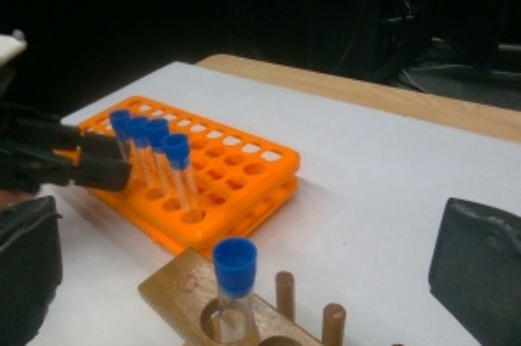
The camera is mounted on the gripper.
Suppose a robot must pull the blue-capped tube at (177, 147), not push it, so it lines up with the image centre. Which side of the blue-capped tube should the gripper hold, right or left?
Answer: Right
Of the two sideways gaps around the blue-capped tube, is the gap to the left border the smaller one?
Answer: Yes
Sorting objects by depth in ascending order, with depth measured from the camera, which comes first, the blue-capped tube or the blue cap at (235, 252)?
Answer: The blue cap
If the items were numbered upward starting from the bottom of the picture, which of the blue cap at (235, 252) or the blue-capped tube gets the smaller number?
Answer: The blue cap
